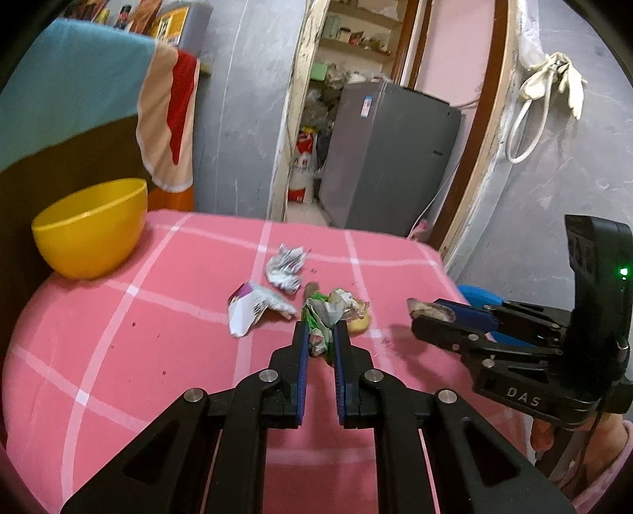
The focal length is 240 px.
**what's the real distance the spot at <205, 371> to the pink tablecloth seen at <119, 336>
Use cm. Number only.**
7.2

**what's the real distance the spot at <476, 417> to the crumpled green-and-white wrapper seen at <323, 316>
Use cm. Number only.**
9.1

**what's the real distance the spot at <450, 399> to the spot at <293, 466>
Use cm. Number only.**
9.2

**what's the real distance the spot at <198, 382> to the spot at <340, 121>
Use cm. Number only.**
138.1

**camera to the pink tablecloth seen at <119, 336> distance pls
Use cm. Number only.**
12.4

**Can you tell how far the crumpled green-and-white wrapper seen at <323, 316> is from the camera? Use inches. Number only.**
5.0

